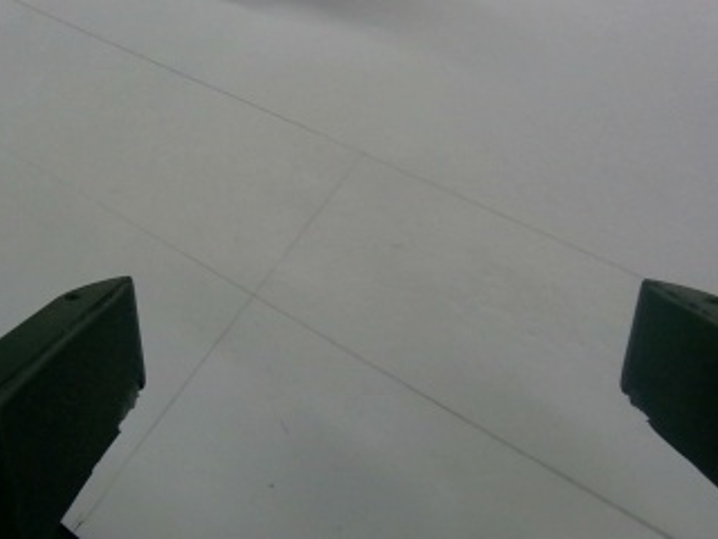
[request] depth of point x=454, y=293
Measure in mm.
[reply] I'd estimate 212 mm.
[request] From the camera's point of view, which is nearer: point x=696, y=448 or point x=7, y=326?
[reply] Pretty sure it's point x=696, y=448.
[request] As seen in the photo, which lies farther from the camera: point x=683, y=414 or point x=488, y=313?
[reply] Point x=488, y=313.
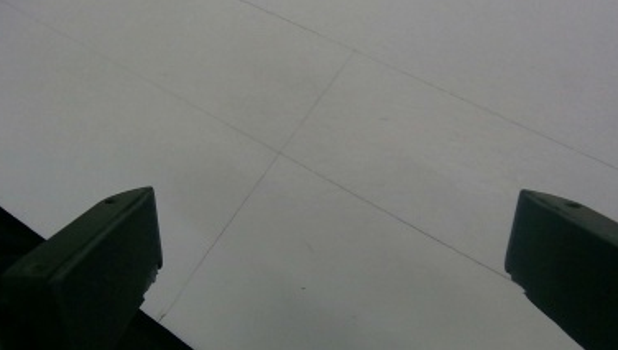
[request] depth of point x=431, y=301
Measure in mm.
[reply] I'd estimate 177 mm.
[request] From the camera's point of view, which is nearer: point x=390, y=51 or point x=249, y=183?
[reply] Pretty sure it's point x=249, y=183.
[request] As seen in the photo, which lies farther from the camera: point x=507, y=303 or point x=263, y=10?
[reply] Point x=263, y=10.
